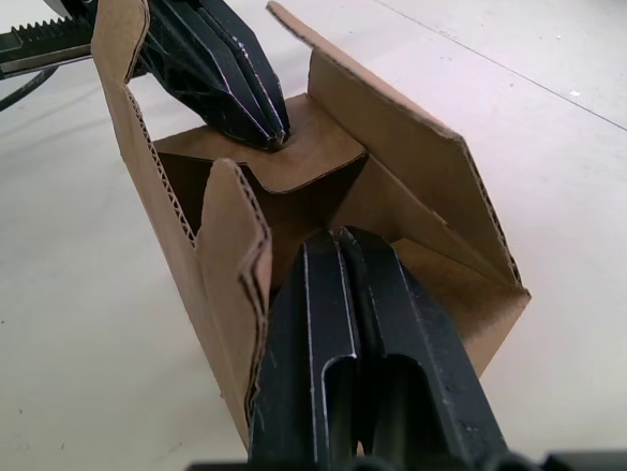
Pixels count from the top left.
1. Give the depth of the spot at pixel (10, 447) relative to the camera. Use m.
Looking through the camera, the spot at pixel (10, 447) is about 0.127 m away.
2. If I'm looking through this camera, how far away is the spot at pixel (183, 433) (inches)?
From the lens, the spot at pixel (183, 433) is about 5.0 in away.
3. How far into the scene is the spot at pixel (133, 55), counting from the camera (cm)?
In camera coordinates, the spot at pixel (133, 55) has a depth of 9.3 cm.
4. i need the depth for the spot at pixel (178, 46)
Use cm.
Along the camera's viewing axis, the spot at pixel (178, 46) is 12.7 cm out.
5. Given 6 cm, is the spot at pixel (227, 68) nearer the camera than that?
no
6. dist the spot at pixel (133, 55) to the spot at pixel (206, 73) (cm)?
Measured point to point, the spot at pixel (133, 55) and the spot at pixel (206, 73) are 3.6 cm apart.
